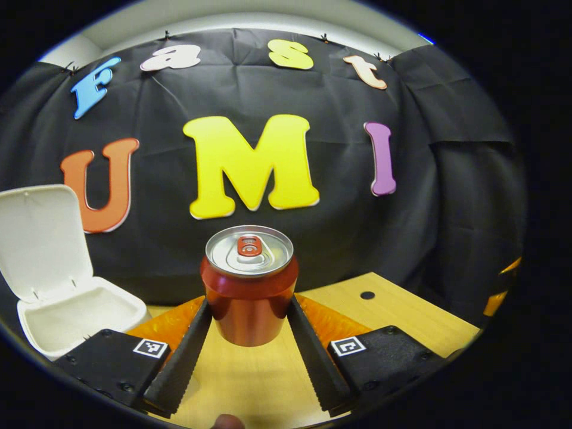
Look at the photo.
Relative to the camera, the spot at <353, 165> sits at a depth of 55.6 cm.
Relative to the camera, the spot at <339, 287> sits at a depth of 59.3 cm.
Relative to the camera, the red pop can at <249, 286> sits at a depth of 9.5 cm.
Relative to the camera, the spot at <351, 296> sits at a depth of 53.8 cm.
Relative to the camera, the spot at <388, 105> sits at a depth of 60.2 cm.
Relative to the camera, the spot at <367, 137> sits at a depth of 57.1 cm.
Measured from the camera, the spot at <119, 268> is 35.9 cm away.
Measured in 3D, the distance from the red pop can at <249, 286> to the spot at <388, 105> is 90.2 cm.
